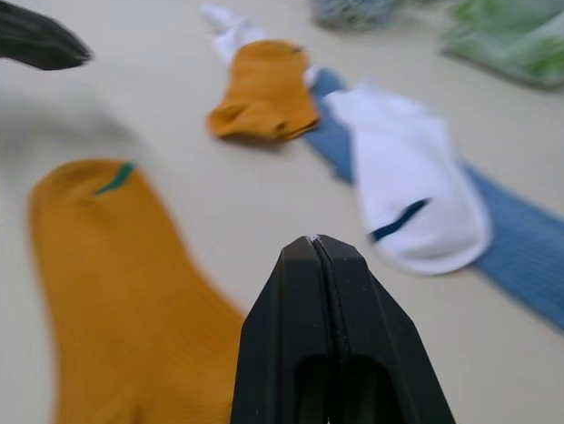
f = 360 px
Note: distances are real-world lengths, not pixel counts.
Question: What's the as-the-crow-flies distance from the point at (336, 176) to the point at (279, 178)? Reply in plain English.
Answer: 0.043 m

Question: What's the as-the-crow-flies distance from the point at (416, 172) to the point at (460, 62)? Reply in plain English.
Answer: 0.264 m

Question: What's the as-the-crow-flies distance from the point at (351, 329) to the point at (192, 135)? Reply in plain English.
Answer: 0.266 m

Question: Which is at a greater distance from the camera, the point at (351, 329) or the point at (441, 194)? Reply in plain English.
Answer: Looks like the point at (441, 194).

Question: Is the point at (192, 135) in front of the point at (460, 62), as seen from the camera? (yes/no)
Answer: Yes

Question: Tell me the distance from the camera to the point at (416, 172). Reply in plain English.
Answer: The point at (416, 172) sits about 0.238 m away.

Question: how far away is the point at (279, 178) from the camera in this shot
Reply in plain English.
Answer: Roughly 0.263 m from the viewpoint.

